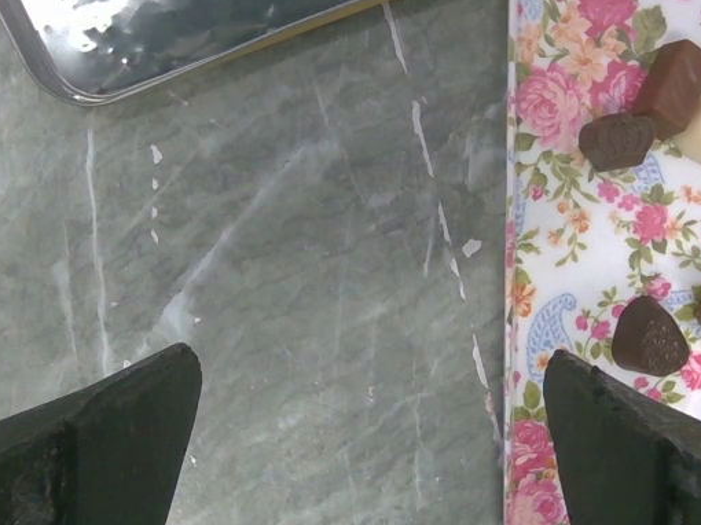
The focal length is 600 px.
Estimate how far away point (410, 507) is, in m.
0.26
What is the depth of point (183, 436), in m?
0.14
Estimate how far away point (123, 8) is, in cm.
20.9
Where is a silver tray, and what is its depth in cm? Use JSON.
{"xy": [117, 18], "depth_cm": 20.9}
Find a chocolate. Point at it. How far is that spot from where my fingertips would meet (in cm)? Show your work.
Where the fingertips would meet: at (368, 356), depth ≈ 14.9 cm
Chocolate: at (683, 66), depth ≈ 23.9 cm
Forward = object depth − fingertip depth = 23.9 − 14.9 = 9.0 cm
Right of the fingertips ≈ 12.5 cm
Down from the fingertips ≈ -10.7 cm
Straight-line distance = √(forward² + right² + down²) = √(9.0² + 12.5² + (-10.7)²) = 18.8 cm
